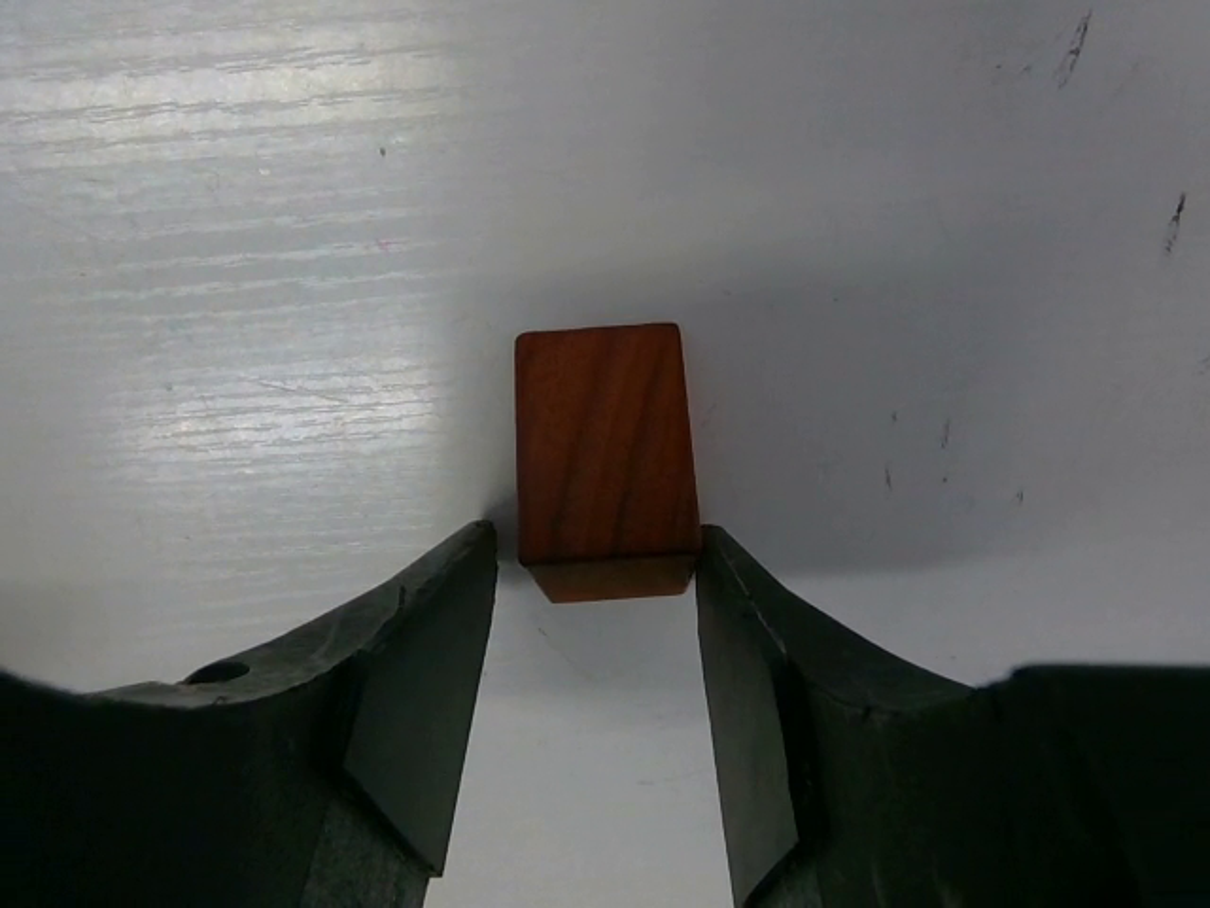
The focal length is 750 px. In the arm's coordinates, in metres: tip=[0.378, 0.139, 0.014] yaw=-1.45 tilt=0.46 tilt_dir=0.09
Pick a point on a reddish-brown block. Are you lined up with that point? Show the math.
Reddish-brown block: at (607, 487)
Where the gripper would land: (593, 542)
Offset right in the picture ~ 0.002 m
Offset up in the picture ~ 0.020 m
Picture right, in the arm's axes = (cos(yaw), sin(yaw)) = (cos(-1.45), sin(-1.45)) = (0.121, -0.993)
Picture up, in the arm's axes = (-sin(yaw), cos(yaw)) = (0.993, 0.121)
Move = offset right * picture right + offset up * picture up = 0.002 * (0.121, -0.993) + 0.020 * (0.993, 0.121) = (0.020, 0.000) m
New position = tip + move = (0.378, 0.139) + (0.020, 0.000) = (0.398, 0.139) m
Distance to move = sqrt(0.020**2 + 0.000**2) = 0.02000 m
Lined up (within 0.02 m)? 0.02000 >= 0.02, so no
